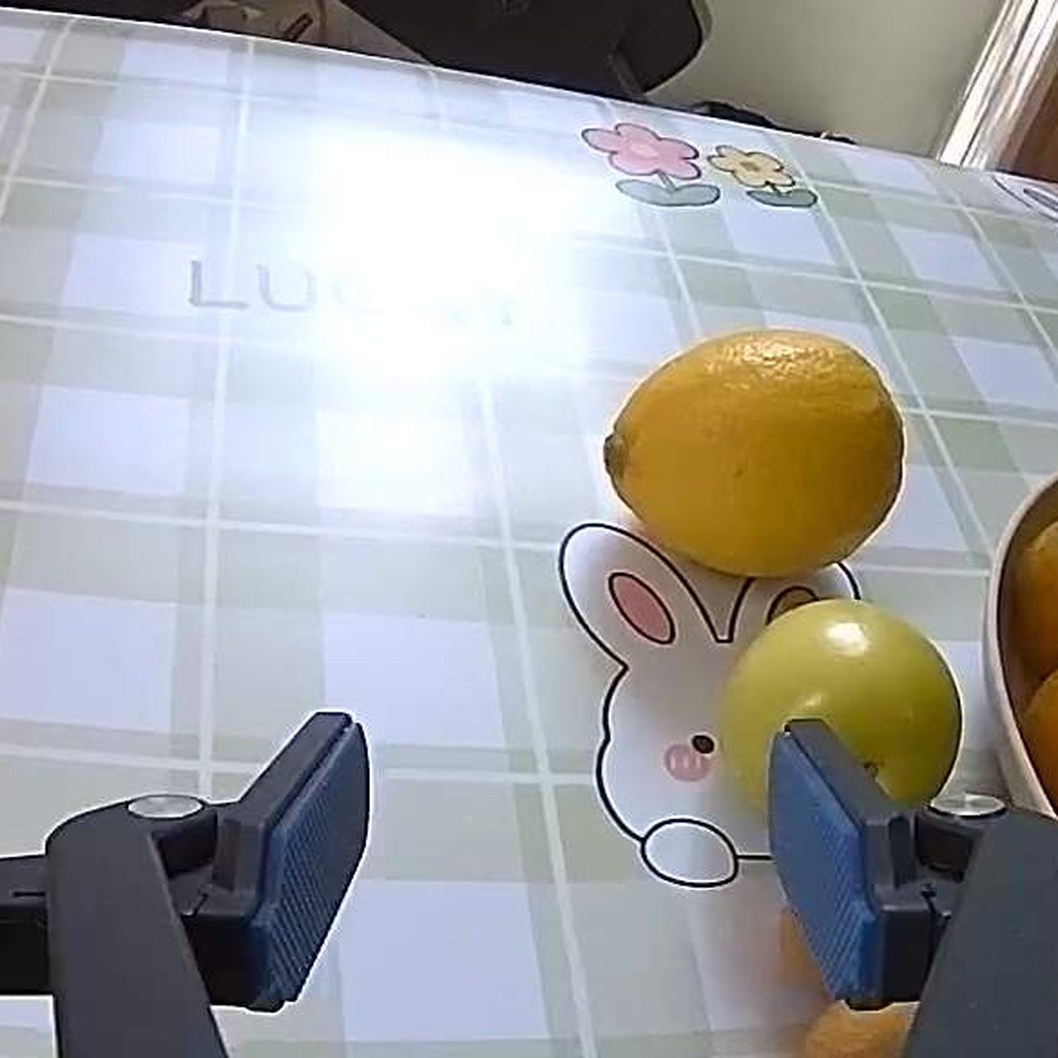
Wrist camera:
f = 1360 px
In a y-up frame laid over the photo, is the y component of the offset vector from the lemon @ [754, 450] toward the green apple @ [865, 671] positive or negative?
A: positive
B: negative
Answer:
B: negative
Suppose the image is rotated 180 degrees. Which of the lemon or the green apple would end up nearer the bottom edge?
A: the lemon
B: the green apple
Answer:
A: the lemon
